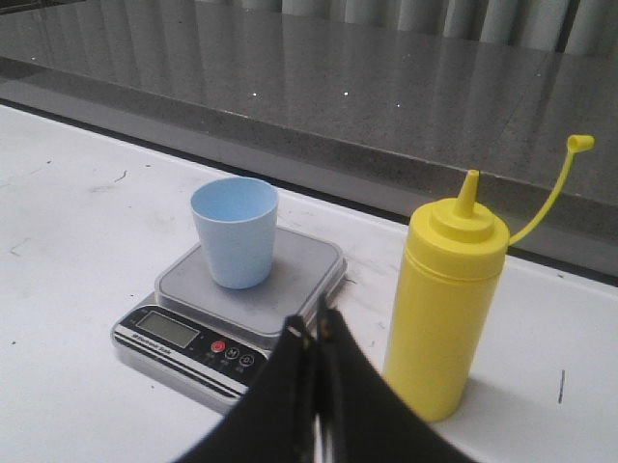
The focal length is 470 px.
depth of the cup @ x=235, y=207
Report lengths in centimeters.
roughly 43.3 cm

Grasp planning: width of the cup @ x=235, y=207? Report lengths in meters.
roughly 0.065 m

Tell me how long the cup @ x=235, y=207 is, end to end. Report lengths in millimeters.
roughly 100 mm

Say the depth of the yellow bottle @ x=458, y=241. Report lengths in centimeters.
roughly 28.7 cm

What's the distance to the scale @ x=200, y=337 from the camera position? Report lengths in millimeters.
roughly 404 mm

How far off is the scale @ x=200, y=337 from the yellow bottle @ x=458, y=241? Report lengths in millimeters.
roughly 232 mm

